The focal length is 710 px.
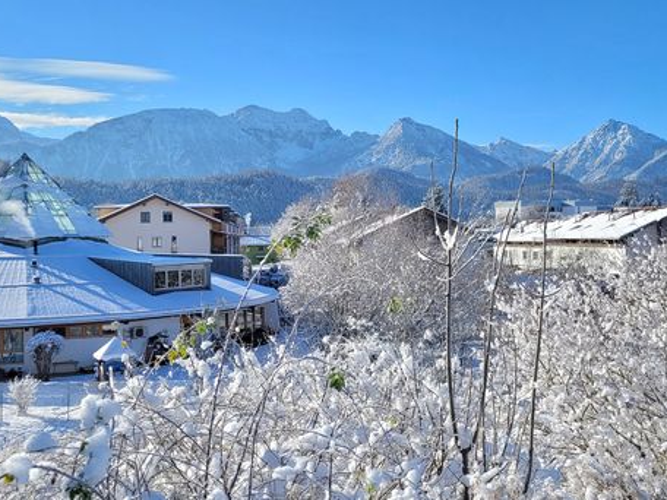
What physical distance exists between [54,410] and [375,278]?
1172cm

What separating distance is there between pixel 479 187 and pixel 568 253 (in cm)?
3280

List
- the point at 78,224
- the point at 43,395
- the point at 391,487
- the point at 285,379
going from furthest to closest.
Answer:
the point at 78,224
the point at 43,395
the point at 285,379
the point at 391,487

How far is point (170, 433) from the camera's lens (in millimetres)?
4412

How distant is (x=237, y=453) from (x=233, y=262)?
105ft

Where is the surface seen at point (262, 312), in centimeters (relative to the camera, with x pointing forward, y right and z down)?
(3135, -312, 274)

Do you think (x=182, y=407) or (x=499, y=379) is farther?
(x=499, y=379)

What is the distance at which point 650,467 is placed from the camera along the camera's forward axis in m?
6.58

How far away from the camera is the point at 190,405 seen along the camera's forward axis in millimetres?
5277

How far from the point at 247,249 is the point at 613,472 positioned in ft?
193

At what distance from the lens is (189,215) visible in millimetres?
53046

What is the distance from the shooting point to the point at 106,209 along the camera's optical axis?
64.2 metres

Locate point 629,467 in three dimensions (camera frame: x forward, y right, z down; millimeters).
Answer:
(6920, 2930, 2149)

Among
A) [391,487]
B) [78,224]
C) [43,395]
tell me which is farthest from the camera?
[78,224]

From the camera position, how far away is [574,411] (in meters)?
7.48

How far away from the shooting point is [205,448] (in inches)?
169

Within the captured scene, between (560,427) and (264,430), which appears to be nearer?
(264,430)

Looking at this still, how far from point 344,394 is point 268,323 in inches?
1055

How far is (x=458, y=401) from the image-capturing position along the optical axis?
6005 millimetres

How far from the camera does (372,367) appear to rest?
6773mm

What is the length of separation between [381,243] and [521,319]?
1801 cm

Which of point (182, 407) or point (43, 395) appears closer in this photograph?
point (182, 407)

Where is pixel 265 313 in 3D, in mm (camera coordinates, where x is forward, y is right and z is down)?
(31782, -3035, 2846)
